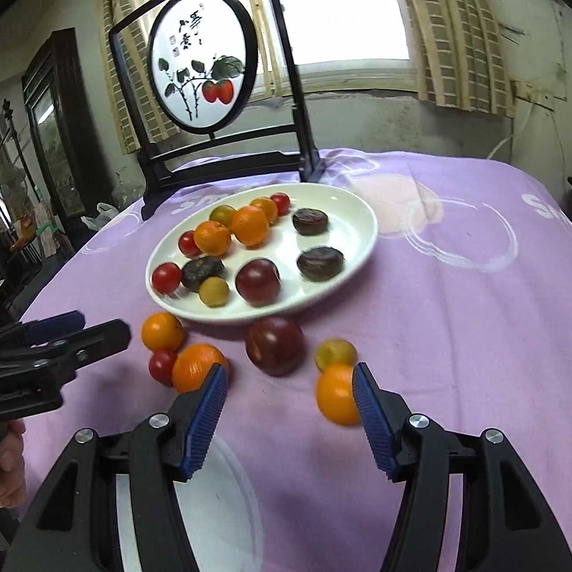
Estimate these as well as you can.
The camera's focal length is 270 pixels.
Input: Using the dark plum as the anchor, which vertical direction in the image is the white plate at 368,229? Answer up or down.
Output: up
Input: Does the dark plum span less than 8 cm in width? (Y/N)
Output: Y
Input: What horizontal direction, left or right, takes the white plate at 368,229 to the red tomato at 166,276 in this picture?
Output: left
